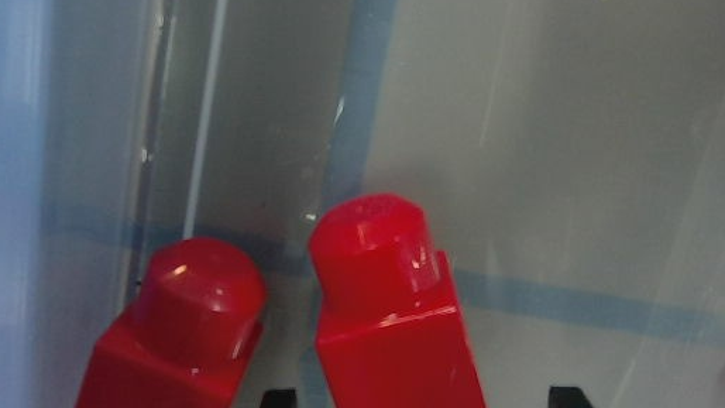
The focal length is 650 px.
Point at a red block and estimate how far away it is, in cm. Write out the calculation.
Location: (401, 373)
Edge pixels: (317, 355), (463, 317)
Apparent span = sqrt((463 - 317)^2 + (355 - 317)^2) = 151 px
True span: about 3.2 cm
Distance = focal length * true span / apparent span = 650 * 3.2 / 151 = 13.8 cm
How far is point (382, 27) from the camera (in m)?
0.159
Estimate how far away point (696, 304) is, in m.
0.181
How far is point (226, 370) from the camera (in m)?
0.146
